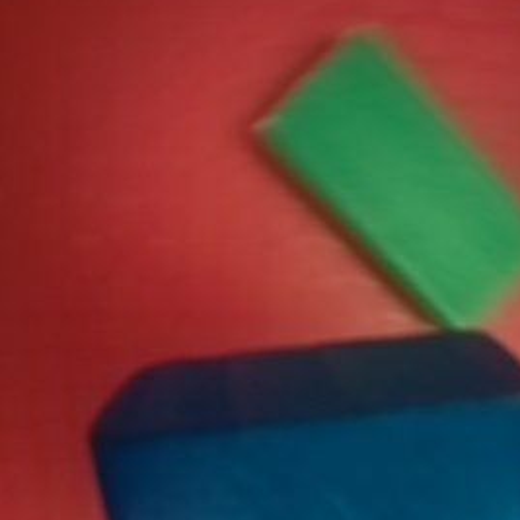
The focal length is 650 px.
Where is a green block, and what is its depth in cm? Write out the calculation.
Location: (361, 133)
Edges: (309, 74), (509, 285)
Apparent size = √((509 - 309)² + (285 - 74)²) = 291 px
Real size ≈ 5.6 cm
Distance from the camera = focal length · real size / apparent size = 650 · 5.6 / 291 = 12.5 cm
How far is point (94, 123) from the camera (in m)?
0.118
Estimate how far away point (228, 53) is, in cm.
11.9
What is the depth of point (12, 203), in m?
0.119
